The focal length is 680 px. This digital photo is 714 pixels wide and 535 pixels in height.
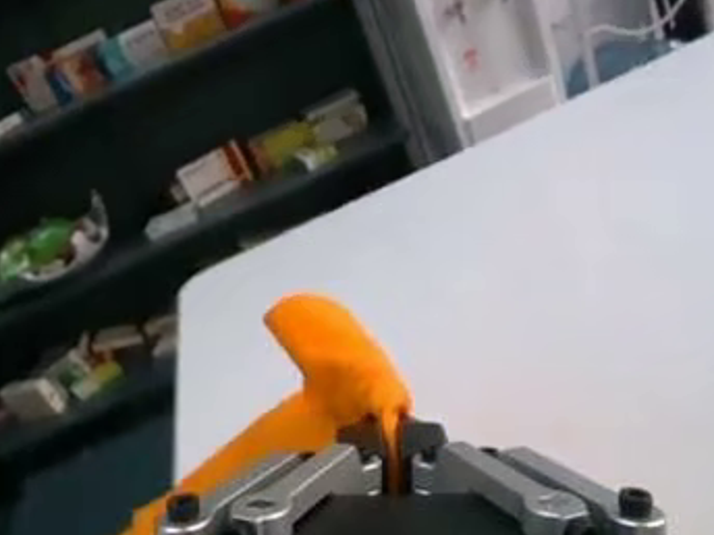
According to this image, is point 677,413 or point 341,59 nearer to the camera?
point 677,413

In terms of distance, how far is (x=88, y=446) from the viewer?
1.95 meters

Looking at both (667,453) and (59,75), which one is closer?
(667,453)

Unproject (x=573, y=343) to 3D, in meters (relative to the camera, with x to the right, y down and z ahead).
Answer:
(0.126, 0.044, 0.394)

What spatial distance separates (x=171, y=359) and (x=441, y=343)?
5.304 feet

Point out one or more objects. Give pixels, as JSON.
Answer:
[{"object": "orange T-shirt", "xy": [318, 359]}]

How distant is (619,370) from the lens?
0.36 metres

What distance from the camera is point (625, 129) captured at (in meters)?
0.57

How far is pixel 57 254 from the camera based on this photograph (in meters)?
1.65

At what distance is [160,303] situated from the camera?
2.04 m

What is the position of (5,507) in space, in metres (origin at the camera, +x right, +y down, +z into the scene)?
(-0.969, 0.659, 1.860)

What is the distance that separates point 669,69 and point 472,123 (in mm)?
1008

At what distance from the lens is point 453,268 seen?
50.4 centimetres

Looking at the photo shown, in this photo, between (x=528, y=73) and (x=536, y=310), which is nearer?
(x=536, y=310)

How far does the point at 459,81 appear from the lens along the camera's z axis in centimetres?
160.5

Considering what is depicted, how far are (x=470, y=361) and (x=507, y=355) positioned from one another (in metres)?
0.02

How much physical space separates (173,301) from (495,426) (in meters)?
1.79

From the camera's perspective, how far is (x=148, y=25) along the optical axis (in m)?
1.63
